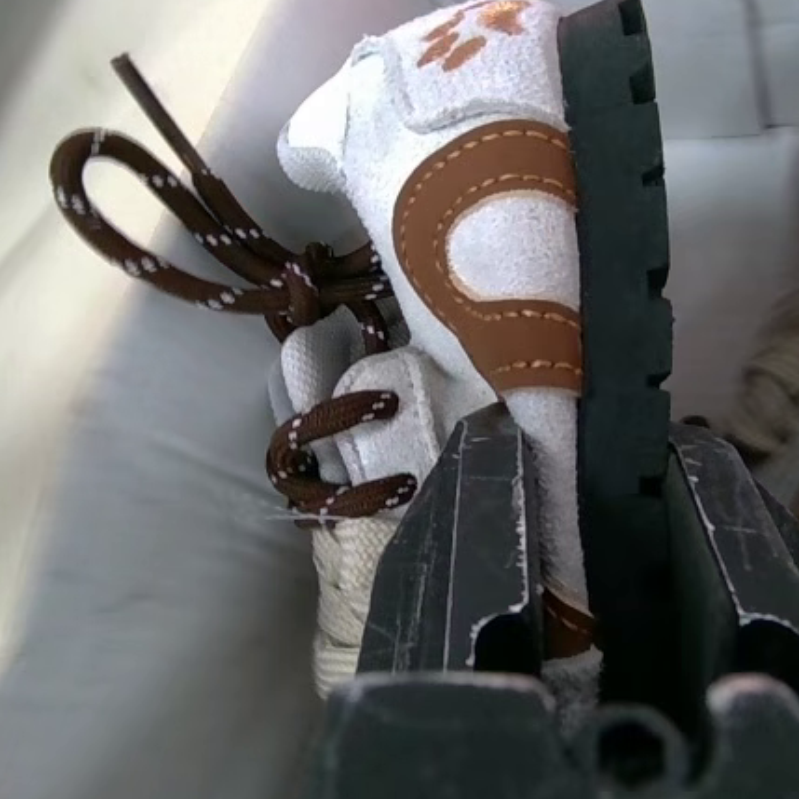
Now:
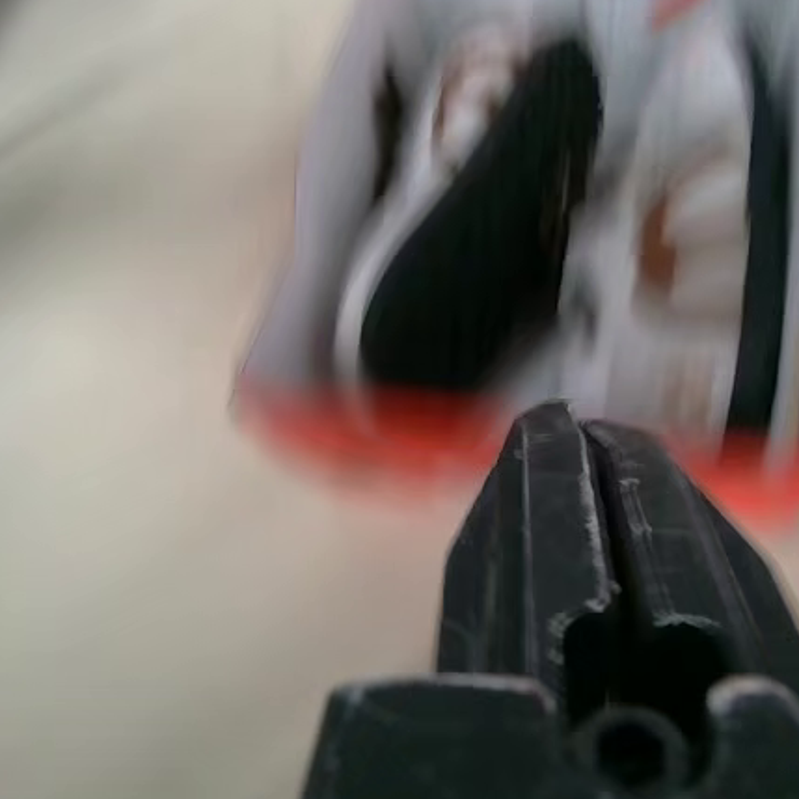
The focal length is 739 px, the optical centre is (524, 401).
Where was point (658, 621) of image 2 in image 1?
on the gripper
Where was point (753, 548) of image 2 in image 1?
on the gripper
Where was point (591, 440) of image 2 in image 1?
on the gripper
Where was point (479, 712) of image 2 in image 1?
on the gripper
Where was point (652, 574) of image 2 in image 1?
on the gripper
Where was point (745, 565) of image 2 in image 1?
on the gripper
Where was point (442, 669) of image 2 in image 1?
on the gripper
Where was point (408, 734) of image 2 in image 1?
on the gripper
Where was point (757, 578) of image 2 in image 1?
on the gripper
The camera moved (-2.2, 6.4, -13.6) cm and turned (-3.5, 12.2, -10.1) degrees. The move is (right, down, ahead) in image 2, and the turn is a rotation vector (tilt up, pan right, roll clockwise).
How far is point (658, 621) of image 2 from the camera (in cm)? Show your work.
Match in image 1: it moves with the camera, so can't triangulate
Depth ≈ 6.0 cm
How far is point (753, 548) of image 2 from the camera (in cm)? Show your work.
Match in image 1: it moves with the camera, so can't triangulate
Depth ≈ 6.9 cm
